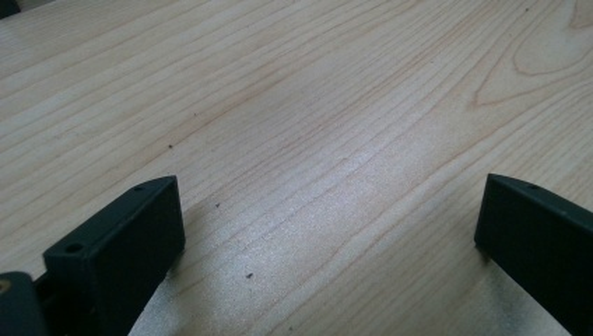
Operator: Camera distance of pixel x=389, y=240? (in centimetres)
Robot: 9.3
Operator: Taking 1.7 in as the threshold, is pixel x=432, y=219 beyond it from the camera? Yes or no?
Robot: Yes.
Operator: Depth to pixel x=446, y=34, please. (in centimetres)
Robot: 13.4
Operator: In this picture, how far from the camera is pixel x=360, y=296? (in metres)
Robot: 0.086
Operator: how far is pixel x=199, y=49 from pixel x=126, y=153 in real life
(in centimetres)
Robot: 5.3
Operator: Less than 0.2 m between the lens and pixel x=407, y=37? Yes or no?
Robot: Yes.
